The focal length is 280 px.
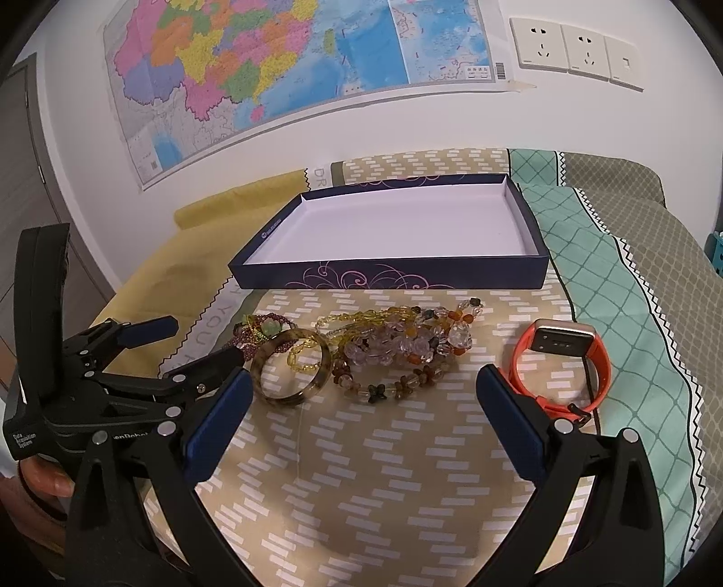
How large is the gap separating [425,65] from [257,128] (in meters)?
0.325

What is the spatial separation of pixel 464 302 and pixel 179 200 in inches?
29.36

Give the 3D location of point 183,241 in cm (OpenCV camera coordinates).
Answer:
(-38.4, -10.5, 49.5)

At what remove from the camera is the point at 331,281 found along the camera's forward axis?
24.3 centimetres

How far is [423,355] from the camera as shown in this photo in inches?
5.92

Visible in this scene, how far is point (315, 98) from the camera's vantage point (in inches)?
15.12

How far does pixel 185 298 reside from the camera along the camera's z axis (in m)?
0.305

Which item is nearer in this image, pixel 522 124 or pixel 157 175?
pixel 522 124

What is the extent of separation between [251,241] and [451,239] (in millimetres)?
224

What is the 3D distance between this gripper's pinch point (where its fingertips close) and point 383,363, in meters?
0.037

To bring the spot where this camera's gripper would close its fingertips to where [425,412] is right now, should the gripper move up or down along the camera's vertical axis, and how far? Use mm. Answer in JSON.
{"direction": "down", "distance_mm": 33}

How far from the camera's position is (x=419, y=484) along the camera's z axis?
0.113m

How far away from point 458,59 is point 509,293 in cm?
36.1

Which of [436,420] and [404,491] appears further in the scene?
[436,420]

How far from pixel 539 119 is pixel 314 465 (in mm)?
508

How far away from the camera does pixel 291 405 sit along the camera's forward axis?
0.548 feet

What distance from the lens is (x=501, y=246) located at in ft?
0.784

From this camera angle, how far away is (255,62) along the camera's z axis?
0.344 metres

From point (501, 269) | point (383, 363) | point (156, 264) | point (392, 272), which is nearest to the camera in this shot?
point (383, 363)

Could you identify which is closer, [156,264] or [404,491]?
[404,491]

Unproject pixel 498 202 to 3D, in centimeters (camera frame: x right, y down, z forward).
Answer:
(16.7, -11.0, 30.6)

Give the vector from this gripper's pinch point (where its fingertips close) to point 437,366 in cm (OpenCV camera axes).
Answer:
(4.3, 0.9, 3.0)

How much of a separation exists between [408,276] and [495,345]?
8.6 centimetres

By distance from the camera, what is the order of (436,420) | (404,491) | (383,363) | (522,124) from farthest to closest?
1. (522,124)
2. (383,363)
3. (436,420)
4. (404,491)

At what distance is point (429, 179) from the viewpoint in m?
0.336

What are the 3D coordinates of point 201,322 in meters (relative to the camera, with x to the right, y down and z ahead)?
(-0.173, 0.034, 0.258)

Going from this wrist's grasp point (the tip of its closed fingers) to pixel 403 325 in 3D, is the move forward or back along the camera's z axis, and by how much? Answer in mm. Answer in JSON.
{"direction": "forward", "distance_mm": 37}
